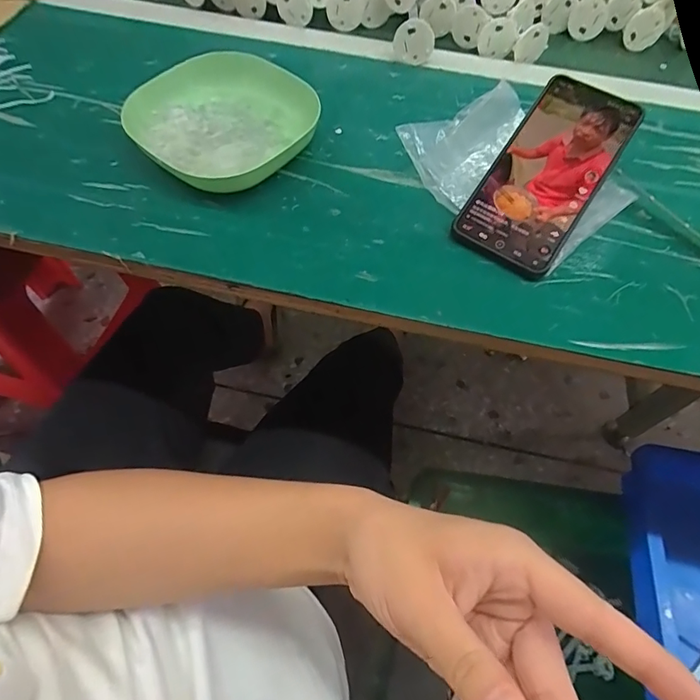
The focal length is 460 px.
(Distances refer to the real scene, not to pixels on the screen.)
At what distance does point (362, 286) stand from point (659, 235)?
24.4 cm

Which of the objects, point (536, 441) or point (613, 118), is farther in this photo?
point (536, 441)

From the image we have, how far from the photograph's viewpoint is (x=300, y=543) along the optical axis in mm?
246

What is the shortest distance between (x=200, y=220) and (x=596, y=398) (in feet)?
3.646

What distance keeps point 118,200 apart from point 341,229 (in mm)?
179

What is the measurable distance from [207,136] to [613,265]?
34.2 cm

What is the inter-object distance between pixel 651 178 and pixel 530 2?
0.903 ft

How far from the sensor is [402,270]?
1.118 feet

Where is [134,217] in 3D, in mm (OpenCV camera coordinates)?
(-168, -103, 360)

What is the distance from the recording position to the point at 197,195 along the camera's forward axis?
365mm

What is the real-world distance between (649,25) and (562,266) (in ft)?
1.276

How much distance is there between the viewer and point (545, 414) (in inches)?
44.87

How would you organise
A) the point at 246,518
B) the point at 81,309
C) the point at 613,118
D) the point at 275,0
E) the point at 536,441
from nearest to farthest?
the point at 246,518 < the point at 613,118 < the point at 275,0 < the point at 536,441 < the point at 81,309

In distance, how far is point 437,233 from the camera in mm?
356

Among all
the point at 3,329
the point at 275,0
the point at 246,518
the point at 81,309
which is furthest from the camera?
the point at 81,309

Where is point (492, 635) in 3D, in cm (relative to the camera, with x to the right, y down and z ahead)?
(6.3, 12.7, 20.4)

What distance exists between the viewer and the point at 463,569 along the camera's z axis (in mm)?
197

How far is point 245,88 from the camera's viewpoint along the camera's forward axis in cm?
41.7

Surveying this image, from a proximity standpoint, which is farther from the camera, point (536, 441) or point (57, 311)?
point (57, 311)

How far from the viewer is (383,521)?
0.728 feet

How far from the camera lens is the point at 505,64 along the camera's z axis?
49.7 centimetres

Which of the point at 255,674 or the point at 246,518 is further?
the point at 255,674

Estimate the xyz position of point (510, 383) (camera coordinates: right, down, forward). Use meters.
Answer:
(0.410, 0.086, 1.176)
